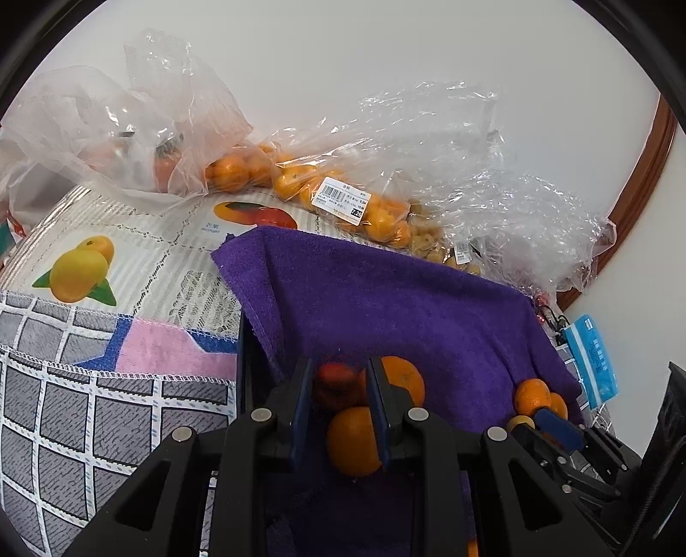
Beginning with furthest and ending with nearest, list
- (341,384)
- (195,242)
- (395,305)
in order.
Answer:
(395,305) → (195,242) → (341,384)

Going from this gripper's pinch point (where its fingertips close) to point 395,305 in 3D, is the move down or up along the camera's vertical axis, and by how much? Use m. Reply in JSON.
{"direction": "up", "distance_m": 0.029}

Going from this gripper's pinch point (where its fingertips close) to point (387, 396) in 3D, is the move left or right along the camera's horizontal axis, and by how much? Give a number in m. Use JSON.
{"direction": "right", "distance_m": 0.017}

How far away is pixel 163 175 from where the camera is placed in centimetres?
17.4

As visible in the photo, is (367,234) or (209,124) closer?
(209,124)

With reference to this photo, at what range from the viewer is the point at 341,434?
10.9 cm

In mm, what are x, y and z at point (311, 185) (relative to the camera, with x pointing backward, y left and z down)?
(-266, 30, -122)

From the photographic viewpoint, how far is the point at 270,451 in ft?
0.21

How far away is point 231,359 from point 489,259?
31.6 cm

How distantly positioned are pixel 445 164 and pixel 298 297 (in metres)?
0.25

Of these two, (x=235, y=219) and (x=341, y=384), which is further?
(x=235, y=219)

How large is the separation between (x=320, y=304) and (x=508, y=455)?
151 mm

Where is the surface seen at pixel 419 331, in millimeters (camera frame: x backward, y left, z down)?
(-212, -67, 28)

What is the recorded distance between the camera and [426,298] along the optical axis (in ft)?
0.78

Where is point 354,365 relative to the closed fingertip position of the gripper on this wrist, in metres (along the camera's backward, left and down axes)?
(-0.036, -0.010, 0.009)

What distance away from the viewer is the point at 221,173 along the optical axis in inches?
9.08

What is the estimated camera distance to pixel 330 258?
191 mm

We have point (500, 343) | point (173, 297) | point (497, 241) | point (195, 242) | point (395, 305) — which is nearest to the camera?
point (173, 297)

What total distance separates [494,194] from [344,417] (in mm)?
309

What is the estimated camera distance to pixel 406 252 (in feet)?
0.95

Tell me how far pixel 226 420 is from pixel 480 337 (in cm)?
24.0

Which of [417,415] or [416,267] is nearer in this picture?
[417,415]

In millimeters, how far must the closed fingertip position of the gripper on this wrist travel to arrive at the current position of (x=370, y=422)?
33

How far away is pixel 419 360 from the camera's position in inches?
7.45

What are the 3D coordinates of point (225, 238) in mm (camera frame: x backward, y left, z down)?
(-198, 93, -49)

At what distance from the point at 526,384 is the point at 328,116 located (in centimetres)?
34.5

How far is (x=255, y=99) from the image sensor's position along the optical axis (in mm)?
248
